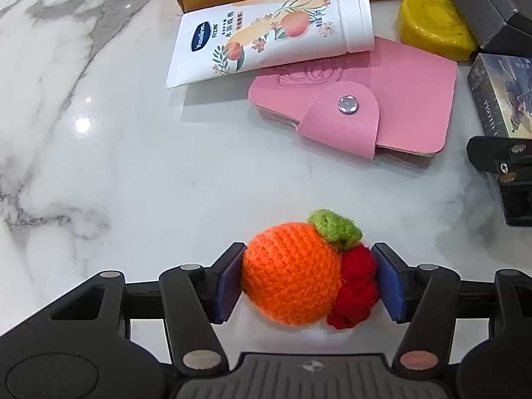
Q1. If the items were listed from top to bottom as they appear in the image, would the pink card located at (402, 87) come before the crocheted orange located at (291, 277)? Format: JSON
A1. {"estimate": "yes"}

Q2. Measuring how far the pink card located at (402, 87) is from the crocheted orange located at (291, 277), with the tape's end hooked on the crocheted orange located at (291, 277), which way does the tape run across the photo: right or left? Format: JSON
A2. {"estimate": "right"}

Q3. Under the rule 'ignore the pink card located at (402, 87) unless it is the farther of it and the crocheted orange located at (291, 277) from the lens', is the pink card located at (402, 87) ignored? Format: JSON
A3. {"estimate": "no"}

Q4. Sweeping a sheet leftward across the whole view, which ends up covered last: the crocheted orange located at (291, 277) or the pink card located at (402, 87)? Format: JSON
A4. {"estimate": "the crocheted orange"}

